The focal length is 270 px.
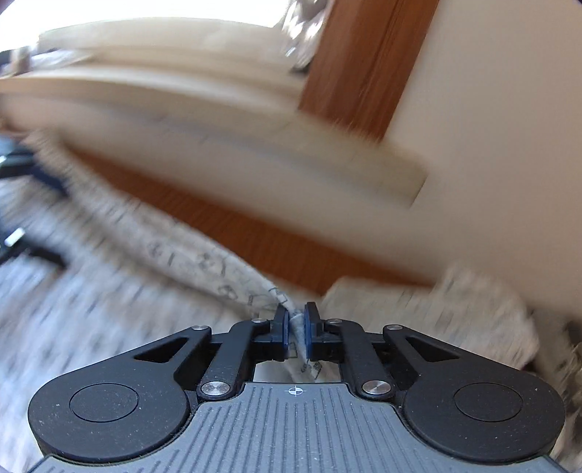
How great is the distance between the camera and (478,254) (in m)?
0.236

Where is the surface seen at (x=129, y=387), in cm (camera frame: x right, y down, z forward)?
(-4.0, 3.6, 5.0)

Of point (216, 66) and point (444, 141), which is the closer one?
point (444, 141)

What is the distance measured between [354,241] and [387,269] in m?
0.045

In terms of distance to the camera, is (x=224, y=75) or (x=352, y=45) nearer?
(x=352, y=45)

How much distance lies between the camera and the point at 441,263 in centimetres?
25.1

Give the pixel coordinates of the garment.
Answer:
[232,277]

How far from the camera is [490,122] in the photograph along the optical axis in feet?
0.562

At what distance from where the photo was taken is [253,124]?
194mm

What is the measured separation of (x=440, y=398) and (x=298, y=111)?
0.212 m

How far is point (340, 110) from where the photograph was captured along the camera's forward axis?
19.3 cm

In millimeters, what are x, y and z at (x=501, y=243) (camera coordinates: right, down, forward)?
(222, 4, 223)

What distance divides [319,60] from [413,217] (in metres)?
0.162

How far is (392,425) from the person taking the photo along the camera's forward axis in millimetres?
42

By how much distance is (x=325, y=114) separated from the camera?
0.649ft

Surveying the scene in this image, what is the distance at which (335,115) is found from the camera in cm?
19.7
